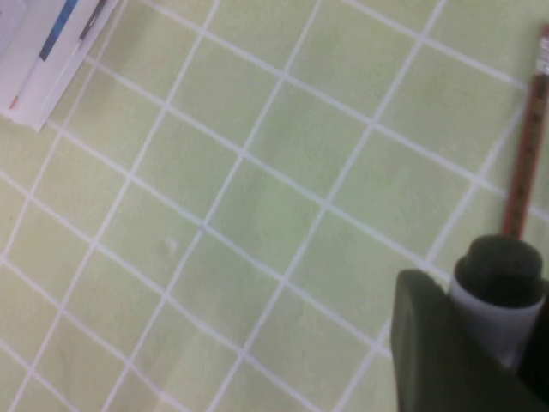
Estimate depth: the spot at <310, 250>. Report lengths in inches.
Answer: 9.2 inches
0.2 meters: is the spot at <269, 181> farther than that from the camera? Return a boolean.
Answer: true
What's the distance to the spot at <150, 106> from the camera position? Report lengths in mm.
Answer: 267 millimeters
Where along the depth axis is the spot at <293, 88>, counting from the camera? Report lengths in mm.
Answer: 240 millimeters
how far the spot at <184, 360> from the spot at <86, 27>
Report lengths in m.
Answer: 0.182 meters
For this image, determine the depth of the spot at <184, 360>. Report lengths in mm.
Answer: 254 millimeters
